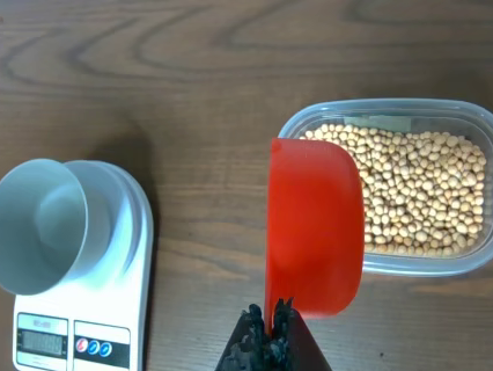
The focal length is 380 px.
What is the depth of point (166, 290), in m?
0.371
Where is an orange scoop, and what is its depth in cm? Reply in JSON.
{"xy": [315, 195], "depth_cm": 11.1}
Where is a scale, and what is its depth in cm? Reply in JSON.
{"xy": [79, 322], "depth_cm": 36.9}
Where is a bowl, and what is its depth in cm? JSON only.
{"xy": [397, 115], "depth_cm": 26.8}
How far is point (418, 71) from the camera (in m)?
0.333
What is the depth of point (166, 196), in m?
0.387
